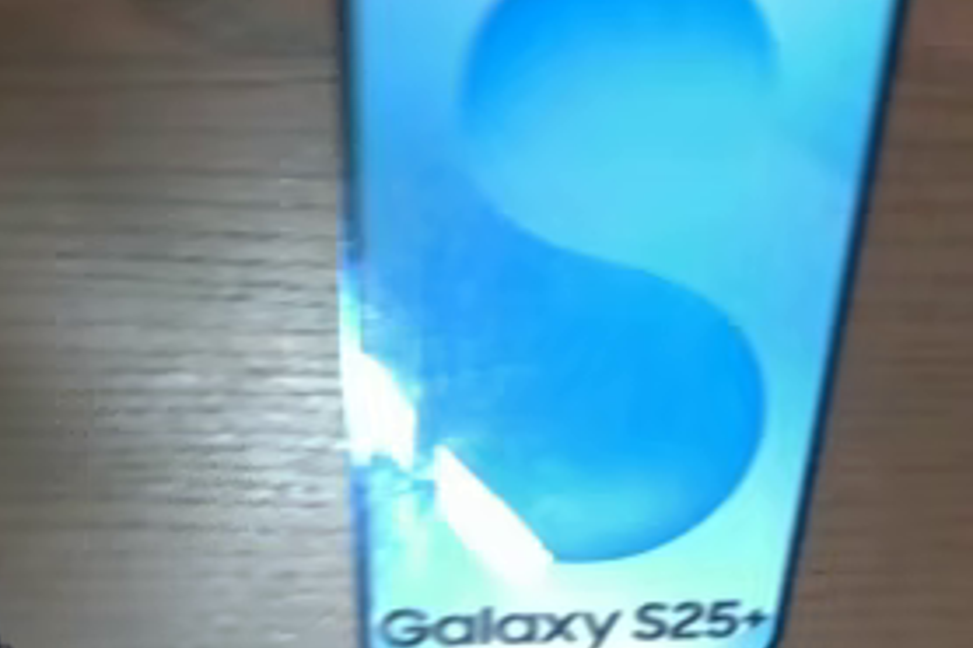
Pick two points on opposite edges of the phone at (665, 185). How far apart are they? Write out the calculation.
True size ≈ 7.3 cm
Opposite edges: (348, 185), (866, 185)
Size in pixels = 866 − 348 = 518 px
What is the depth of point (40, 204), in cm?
16.1
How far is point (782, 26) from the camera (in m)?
0.151
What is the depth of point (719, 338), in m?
0.172
